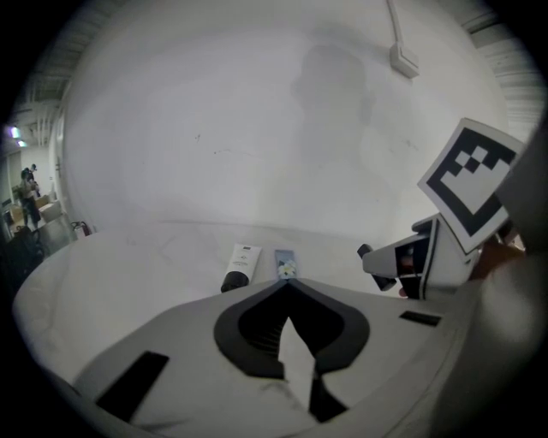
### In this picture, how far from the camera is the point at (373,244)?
about 13.5 inches

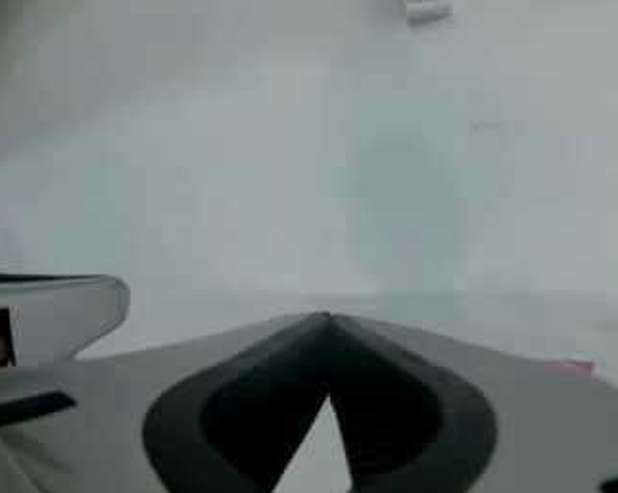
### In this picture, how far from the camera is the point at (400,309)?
about 20.9 inches

